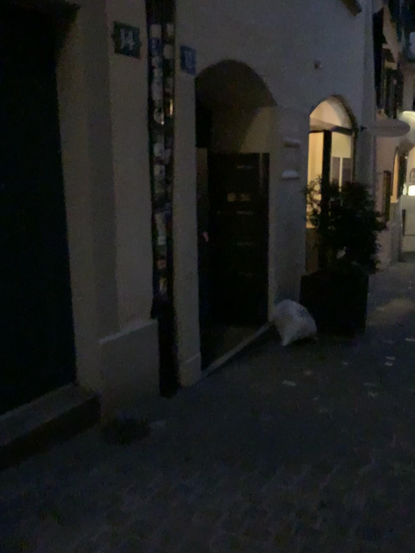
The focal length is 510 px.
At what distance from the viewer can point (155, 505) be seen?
217cm

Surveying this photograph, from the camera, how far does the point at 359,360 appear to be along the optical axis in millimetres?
4516

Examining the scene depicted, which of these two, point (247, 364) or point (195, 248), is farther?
point (247, 364)

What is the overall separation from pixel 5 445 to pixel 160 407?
1.01 meters

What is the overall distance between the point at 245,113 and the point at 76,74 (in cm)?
255

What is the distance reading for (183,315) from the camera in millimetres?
3536

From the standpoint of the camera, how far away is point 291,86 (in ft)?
16.0

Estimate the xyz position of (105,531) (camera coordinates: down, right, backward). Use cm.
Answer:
(99, -40, -199)

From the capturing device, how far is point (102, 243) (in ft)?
9.12

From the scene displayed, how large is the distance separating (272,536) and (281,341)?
117 inches

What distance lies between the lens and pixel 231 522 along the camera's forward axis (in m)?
2.09

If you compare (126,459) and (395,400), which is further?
(395,400)

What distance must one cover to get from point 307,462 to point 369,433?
60cm

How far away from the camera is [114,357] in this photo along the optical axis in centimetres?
296

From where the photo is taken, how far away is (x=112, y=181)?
278 centimetres

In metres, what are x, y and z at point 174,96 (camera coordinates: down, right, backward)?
(-1.13, -0.21, -3.16)

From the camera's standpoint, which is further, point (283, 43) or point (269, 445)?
point (283, 43)

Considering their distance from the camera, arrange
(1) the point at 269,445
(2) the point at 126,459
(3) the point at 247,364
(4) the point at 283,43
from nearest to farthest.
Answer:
(2) the point at 126,459
(1) the point at 269,445
(3) the point at 247,364
(4) the point at 283,43

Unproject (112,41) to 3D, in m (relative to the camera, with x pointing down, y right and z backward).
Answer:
(-1.26, -0.51, -2.69)

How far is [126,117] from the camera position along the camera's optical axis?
283 centimetres

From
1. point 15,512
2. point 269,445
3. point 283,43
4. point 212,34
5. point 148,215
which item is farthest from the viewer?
point 283,43

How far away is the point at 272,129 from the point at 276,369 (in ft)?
7.40

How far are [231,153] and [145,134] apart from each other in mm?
2075
